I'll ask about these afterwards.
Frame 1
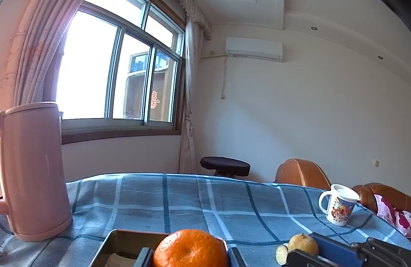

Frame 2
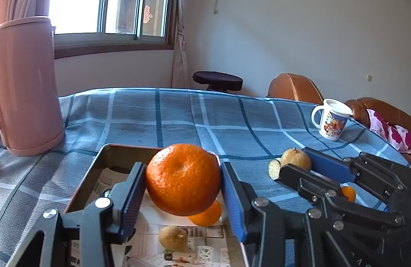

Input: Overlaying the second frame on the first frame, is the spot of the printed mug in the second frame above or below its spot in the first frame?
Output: above
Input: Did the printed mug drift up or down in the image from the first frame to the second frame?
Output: up
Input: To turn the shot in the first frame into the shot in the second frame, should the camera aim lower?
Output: yes
